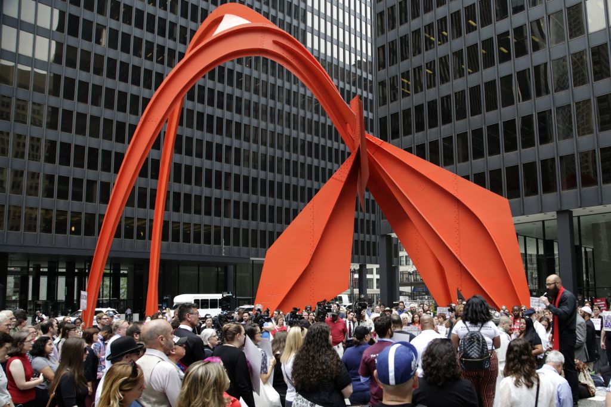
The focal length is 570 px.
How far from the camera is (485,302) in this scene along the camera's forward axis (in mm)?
6609

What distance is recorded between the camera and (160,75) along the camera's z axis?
5138cm

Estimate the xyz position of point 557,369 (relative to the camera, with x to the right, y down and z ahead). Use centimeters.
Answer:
(245, 162, 550)

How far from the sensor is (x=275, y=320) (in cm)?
1377

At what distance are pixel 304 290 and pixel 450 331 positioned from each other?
28.8 ft

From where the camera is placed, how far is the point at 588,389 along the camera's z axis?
10.4 m

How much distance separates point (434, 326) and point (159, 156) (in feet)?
149

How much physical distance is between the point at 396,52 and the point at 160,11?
23.3 metres

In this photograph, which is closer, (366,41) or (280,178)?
(280,178)

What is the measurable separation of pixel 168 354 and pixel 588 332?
9502mm

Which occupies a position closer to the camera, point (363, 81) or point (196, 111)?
point (196, 111)

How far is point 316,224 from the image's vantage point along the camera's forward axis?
18266 mm

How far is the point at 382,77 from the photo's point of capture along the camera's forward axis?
42594 mm

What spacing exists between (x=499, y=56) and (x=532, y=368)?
33.2m

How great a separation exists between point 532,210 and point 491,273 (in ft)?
55.9

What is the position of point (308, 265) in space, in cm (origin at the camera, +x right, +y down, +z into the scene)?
(10, 198, 1798)

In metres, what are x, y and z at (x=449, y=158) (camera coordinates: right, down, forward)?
(9.46, -2.96, 37.16)

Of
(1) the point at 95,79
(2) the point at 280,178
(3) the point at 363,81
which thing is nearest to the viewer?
(1) the point at 95,79

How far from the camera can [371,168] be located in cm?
1923

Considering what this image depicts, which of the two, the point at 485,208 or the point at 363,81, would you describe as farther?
the point at 363,81

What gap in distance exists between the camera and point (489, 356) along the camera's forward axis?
5691 mm

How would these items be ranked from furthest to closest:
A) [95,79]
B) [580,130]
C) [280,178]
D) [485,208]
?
[280,178] → [95,79] → [580,130] → [485,208]

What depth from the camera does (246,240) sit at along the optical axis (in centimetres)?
5703
